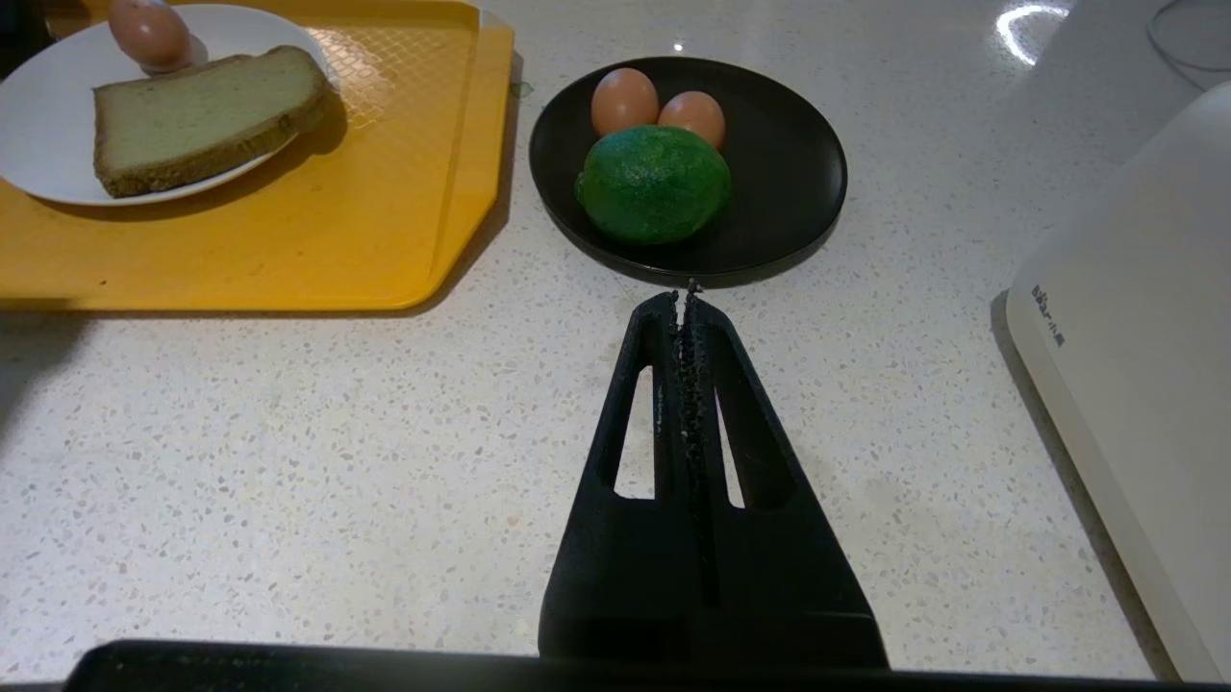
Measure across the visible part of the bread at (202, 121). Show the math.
Real span ≈ 13.3 cm
Edge pixels: (94, 147), (327, 93)
Apparent span = √((327 - 94)² + (147 - 93)²) = 239 px
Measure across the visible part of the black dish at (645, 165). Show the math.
Real span ≈ 19.8 cm
Edge pixels: (530, 159), (847, 178)
Apparent span = √((847 - 530)² + (178 - 159)²) = 318 px
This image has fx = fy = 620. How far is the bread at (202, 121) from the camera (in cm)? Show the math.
Distance = focal length × real span / apparent span = 620 × 13.3 / 239 = 34.5 cm
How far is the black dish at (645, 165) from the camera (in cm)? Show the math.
Distance = focal length × real span / apparent span = 620 × 19.8 / 318 = 38.6 cm
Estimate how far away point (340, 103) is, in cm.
42.1
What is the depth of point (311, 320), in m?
0.33
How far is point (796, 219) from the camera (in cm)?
37.4
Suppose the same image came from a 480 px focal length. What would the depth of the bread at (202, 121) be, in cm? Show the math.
Distance = focal length × real span / apparent span = 480 × 13.3 / 239 = 26.7 cm
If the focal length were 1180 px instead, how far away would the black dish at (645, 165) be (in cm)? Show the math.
Distance = focal length × real span / apparent span = 1180 × 19.8 / 318 = 73.5 cm
